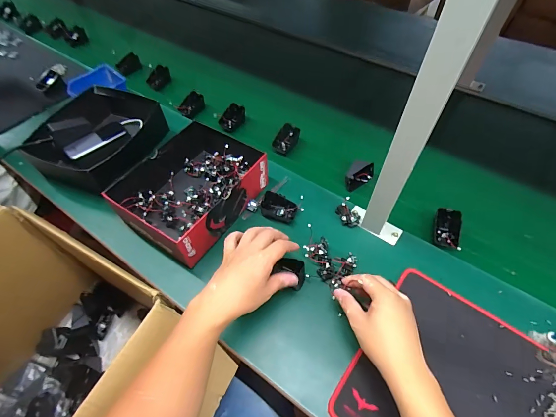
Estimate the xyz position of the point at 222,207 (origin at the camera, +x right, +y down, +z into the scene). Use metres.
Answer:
(-0.096, -0.002, 0.529)

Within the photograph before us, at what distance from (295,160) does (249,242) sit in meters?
0.282

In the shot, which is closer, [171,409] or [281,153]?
[171,409]

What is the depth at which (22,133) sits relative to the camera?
2.324 feet

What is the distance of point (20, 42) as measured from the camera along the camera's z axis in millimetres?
928

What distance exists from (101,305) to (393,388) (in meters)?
0.692

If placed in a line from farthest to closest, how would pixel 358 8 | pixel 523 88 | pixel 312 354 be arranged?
pixel 358 8, pixel 523 88, pixel 312 354

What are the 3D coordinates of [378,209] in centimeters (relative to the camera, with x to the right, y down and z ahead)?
(16.8, 0.2, 51.4)

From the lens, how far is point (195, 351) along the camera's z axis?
14.58 inches

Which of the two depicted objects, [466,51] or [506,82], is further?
[506,82]

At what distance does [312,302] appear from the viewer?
51.0 centimetres

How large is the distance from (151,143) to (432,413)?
0.688 meters

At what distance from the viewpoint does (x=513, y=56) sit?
87.2cm

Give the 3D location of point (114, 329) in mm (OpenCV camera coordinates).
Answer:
(-399, 294, 749)

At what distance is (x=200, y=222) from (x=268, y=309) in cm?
18.4

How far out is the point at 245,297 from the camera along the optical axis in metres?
0.403

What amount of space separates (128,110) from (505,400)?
858mm

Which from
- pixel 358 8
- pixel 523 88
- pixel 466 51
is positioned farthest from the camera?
pixel 358 8

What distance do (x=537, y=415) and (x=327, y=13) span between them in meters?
1.151

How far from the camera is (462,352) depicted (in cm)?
45.7

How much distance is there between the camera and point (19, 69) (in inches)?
30.44

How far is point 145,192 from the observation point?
23.45 inches
